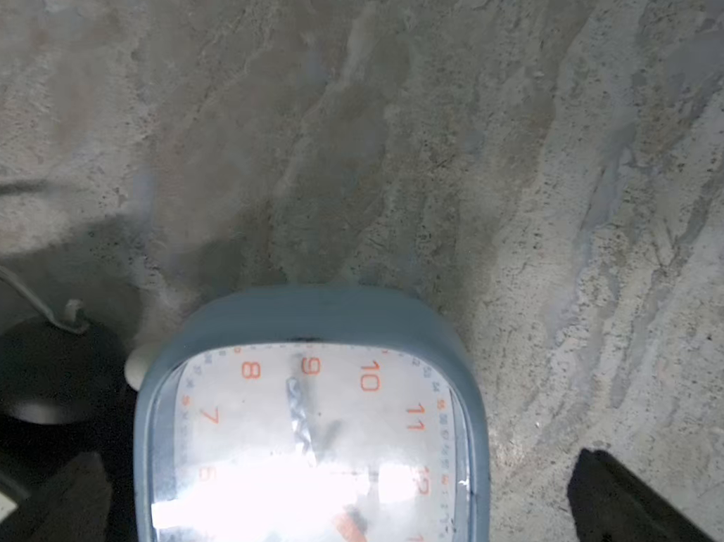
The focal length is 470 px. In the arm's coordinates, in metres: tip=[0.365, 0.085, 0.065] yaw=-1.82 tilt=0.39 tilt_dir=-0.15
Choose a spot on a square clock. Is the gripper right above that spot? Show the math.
Square clock: at (312, 465)
Spot straight below the gripper: (338, 411)
Gap right in the image ≈ -0.007 m
Gap up in the image ≈ -0.014 m
Image right, in the arm's axes = (cos(yaw), sin(yaw)) = (cos(-1.82), sin(-1.82)) = (-0.247, -0.969)
Image up, in the arm's axes = (-sin(yaw), cos(yaw)) = (0.969, -0.247)
Move = gap right · image right + gap up · image up = -0.007 · (-0.247, -0.969) + (-0.014) · (0.969, -0.247) = (-0.012, 0.010) m
Target = tip + move = (0.365, 0.085) + (-0.012, 0.010) = (0.353, 0.095) m
Distance to move = √((-0.012)² + 0.010²) = 0.016 m
Lined up (within 0.02 m)? 0.016 < 0.02, so yes
